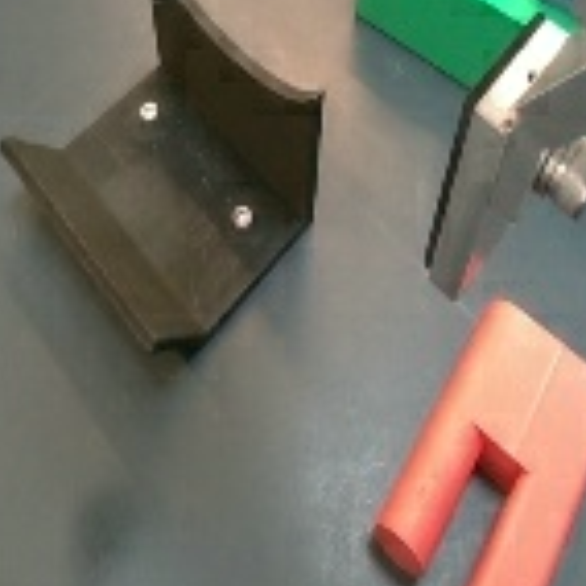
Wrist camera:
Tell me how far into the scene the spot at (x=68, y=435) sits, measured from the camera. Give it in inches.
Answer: Its depth is about 11.6 inches.
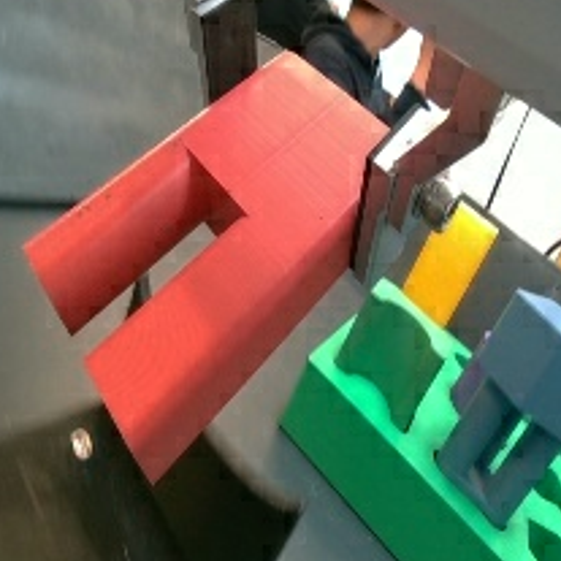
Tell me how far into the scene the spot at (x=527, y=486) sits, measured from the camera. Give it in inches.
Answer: Its depth is about 10.2 inches.
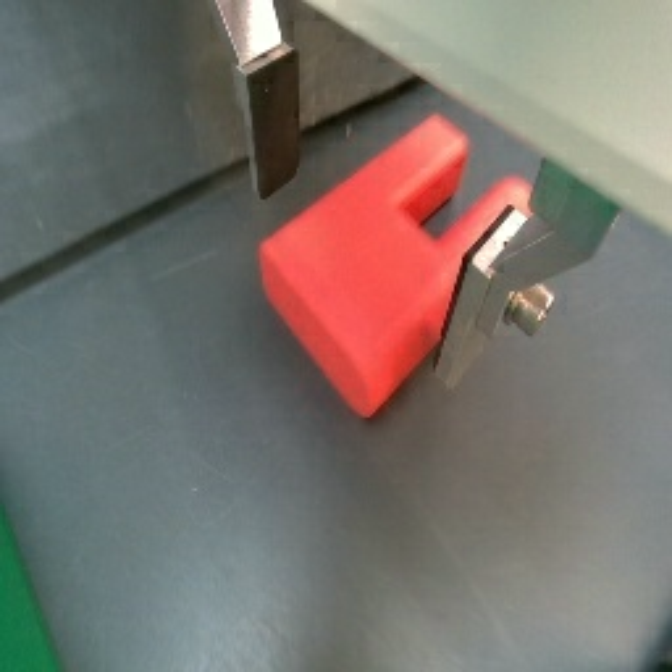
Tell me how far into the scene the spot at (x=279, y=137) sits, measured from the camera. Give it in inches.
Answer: Its depth is about 6.2 inches.
